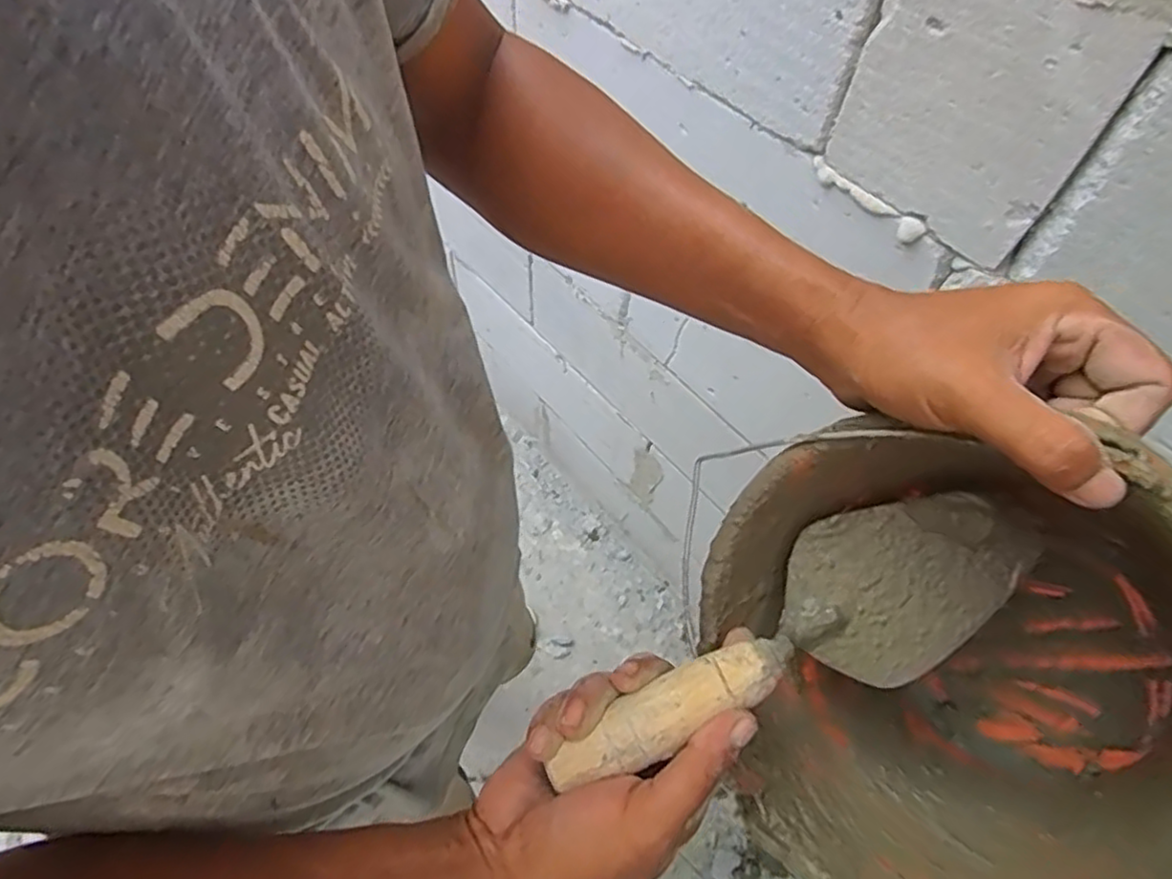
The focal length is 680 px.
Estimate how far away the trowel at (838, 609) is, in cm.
34.8
